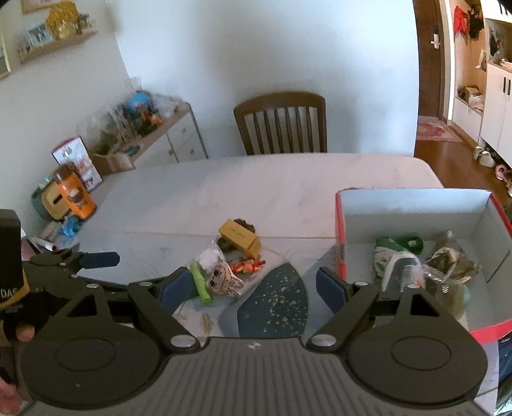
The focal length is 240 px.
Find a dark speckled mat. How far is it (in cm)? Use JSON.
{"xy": [275, 298], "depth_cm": 32.8}
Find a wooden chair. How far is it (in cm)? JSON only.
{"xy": [282, 123], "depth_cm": 111.6}
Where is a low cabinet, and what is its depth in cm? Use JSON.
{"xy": [150, 138], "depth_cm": 96.7}
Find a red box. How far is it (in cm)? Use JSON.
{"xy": [416, 198], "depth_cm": 28.3}
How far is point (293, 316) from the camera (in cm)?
30.1
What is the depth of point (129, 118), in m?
1.041
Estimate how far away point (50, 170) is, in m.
0.678
